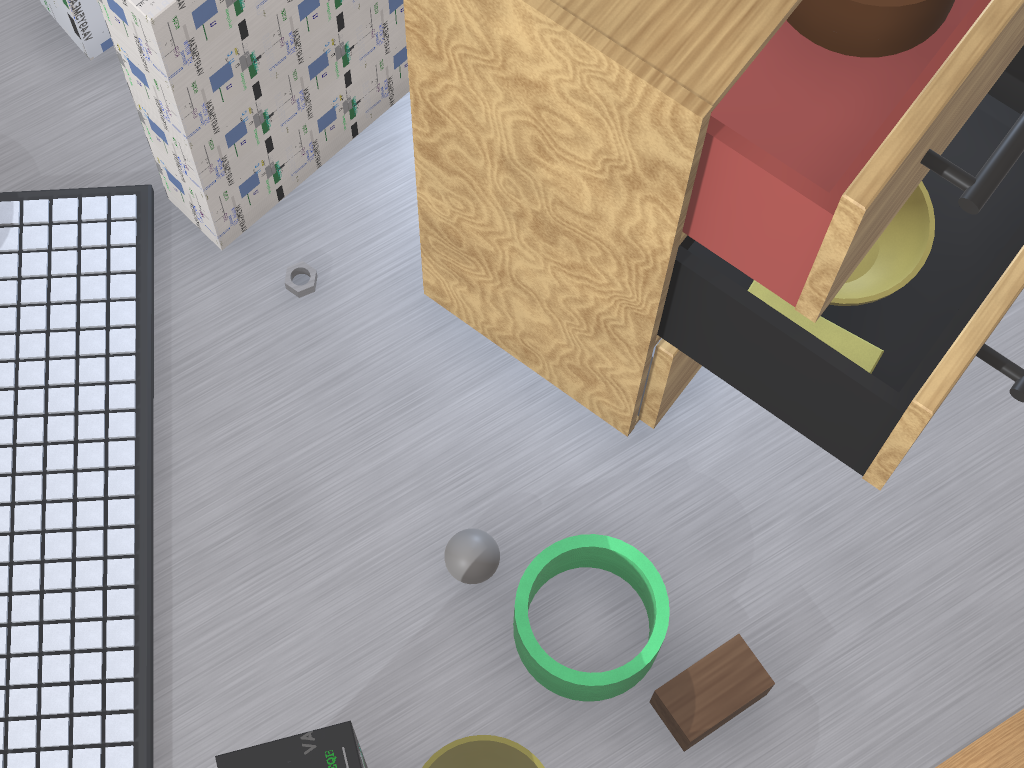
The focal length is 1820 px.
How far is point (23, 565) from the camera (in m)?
1.11
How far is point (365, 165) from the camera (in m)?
1.23
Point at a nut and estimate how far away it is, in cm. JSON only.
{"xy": [301, 270], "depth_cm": 119.2}
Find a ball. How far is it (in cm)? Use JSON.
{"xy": [472, 556], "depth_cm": 109.6}
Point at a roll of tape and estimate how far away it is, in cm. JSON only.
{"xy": [615, 563], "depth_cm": 110.7}
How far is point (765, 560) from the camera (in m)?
1.13
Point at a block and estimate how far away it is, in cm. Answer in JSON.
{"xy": [711, 692], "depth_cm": 106.8}
